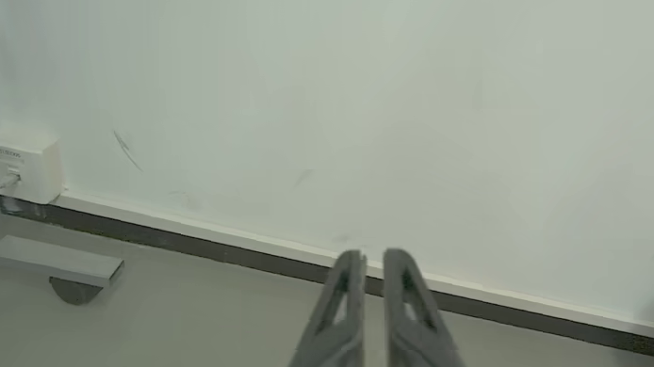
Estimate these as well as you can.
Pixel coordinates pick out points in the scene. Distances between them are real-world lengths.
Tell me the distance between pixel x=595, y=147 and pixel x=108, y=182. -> 72 centimetres
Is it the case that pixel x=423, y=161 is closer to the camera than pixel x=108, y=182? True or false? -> true
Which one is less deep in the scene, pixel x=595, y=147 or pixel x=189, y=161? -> pixel x=595, y=147
